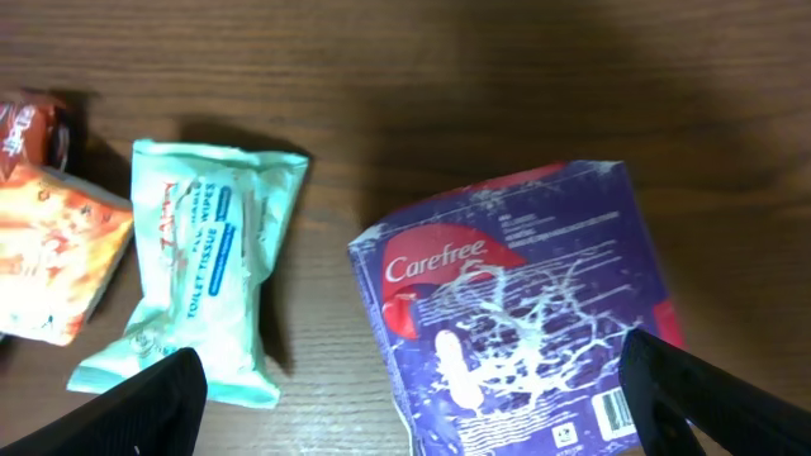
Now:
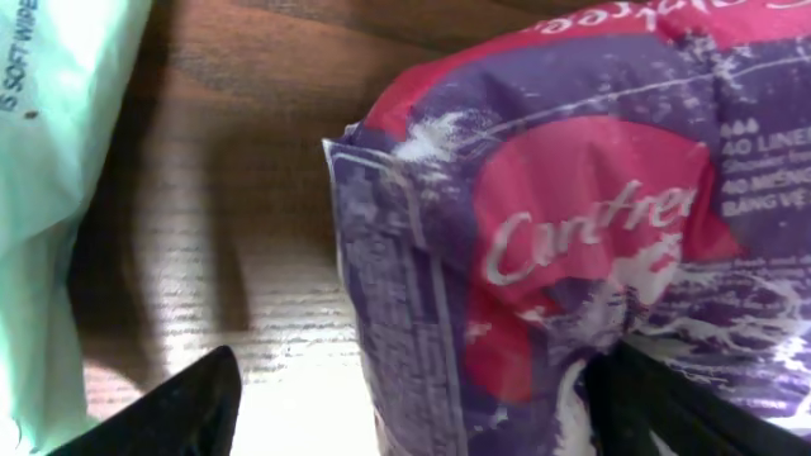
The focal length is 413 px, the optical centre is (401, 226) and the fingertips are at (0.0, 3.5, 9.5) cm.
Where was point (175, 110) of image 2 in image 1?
[301, 233]
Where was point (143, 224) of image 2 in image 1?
[286, 284]
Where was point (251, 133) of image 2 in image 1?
[333, 242]
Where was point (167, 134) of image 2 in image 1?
[298, 244]
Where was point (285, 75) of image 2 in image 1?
[350, 214]
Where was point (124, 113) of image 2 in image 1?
[285, 236]
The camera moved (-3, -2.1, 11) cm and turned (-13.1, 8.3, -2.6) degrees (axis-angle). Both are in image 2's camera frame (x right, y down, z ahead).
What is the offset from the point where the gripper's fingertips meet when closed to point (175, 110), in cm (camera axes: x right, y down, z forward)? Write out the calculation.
Same point in image 1: (301, 233)
Lens distortion: small
With the camera's turn undone = (301, 233) rotated by (13.1, -8.3, 2.6) degrees = (233, 129)
Shift in x = 233 - 175 = 58 px
Pixels from centre = 233 - 401 = -168 px
Depth = (focal length * move right - pixels from centre * move ahead) / shift = (413 * (-3) - (-168) * 11) / 58 = (-1239 - (-1848)) / 58 = 609 / 58 = 10.5 cm
Right of the camera = (x - centre x) * depth / focal length = (175 - 401) * 10.5 / 413 = -5.7 cm
Down from the camera = (y - centre y) * depth / focal length = (110 - 226) * 10.5 / 413 = -2.9 cm
Offset = (right, down, depth) - fingertips = (-5.7, -2.9, 10.5) - (0.0, 3.5, 9.5) = (-5.7, -6.4, 1.0) cm
Is that point where the fingertips would close? no
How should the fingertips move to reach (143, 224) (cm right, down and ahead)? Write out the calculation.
Same point in image 1: (286, 284)
Lens distortion: small
With the camera's turn undone = (286, 284) rotated by (13.1, -8.3, 2.6) degrees = (218, 183)
Shift in x = 218 - 143 = 75 px
Pixels from centre = 218 - 401 = -183 px
Depth = (focal length * move right - pixels from centre * move ahead) / shift = (413 * (-3) - (-183) * 11) / 75 = (-1239 - (-2013)) / 75 = 774 / 75 = 10.3 cm
Right of the camera = (x - centre x) * depth / focal length = (143 - 401) * 10.3 / 413 = -6.4 cm
Down from the camera = (y - centre y) * depth / focal length = (224 - 226) * 10.3 / 413 = 0.0 cm
Offset = (right, down, depth) - fingertips = (-6.4, 0.0, 10.3) - (0.0, 3.5, 9.5) = (-6.4, -3.5, 0.8) cm
Is that point where the fingertips would close? no
